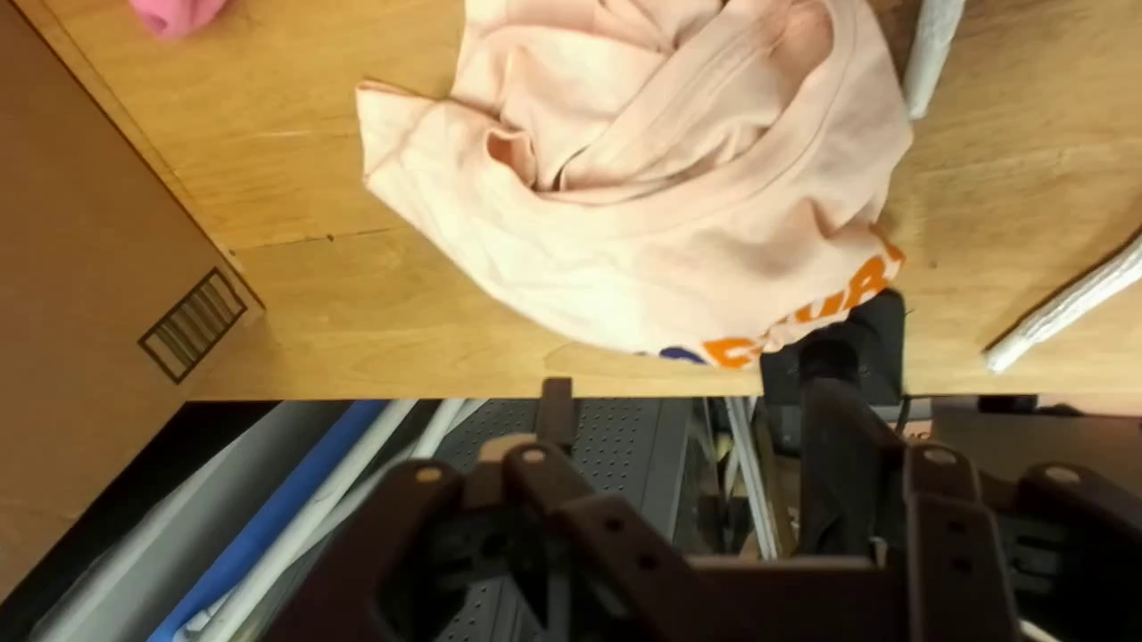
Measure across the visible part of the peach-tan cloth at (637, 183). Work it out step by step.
Real size ≈ 26.1 cm
Edges: (366, 183), (887, 183)
Apparent size = 887 - 366 = 521 px
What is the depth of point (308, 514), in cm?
85.1
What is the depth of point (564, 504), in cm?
10.2
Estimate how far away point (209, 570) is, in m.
1.055
